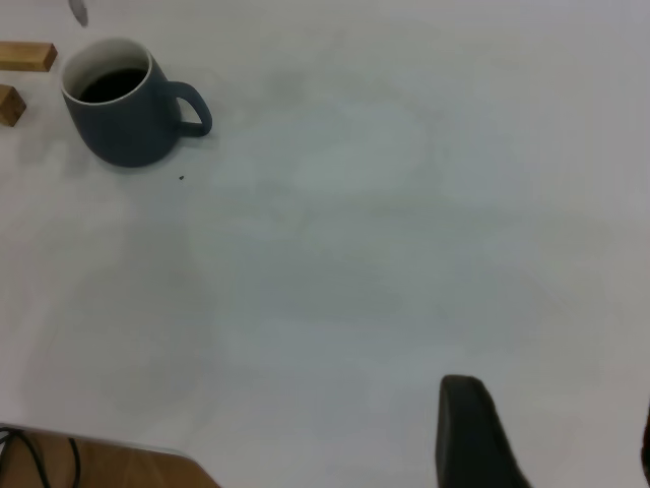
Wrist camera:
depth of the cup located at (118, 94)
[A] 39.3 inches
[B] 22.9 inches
B

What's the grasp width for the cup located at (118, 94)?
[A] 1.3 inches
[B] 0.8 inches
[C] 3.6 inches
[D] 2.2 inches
C

